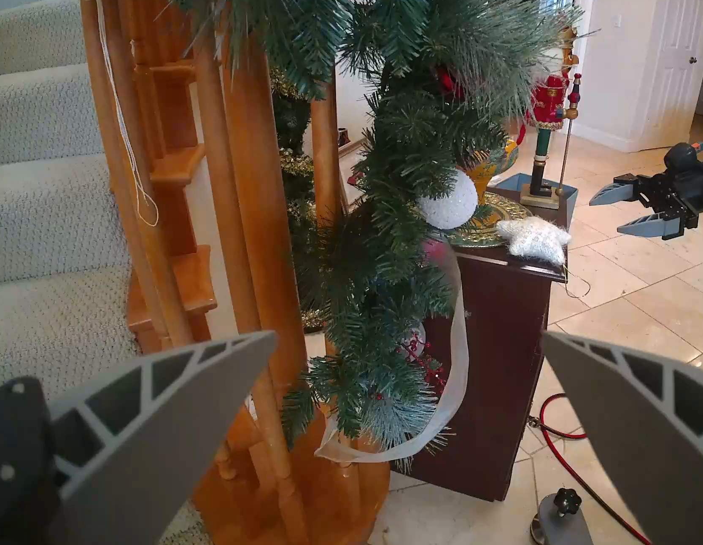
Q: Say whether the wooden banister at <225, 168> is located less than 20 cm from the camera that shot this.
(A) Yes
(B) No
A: B
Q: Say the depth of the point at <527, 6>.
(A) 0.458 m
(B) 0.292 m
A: B
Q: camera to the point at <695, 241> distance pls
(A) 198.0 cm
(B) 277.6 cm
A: A
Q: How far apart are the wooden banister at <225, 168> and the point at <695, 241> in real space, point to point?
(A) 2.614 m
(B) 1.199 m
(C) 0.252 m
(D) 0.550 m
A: A
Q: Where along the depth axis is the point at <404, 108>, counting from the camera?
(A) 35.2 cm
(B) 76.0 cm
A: A
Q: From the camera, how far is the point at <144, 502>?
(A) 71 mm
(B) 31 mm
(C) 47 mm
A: A
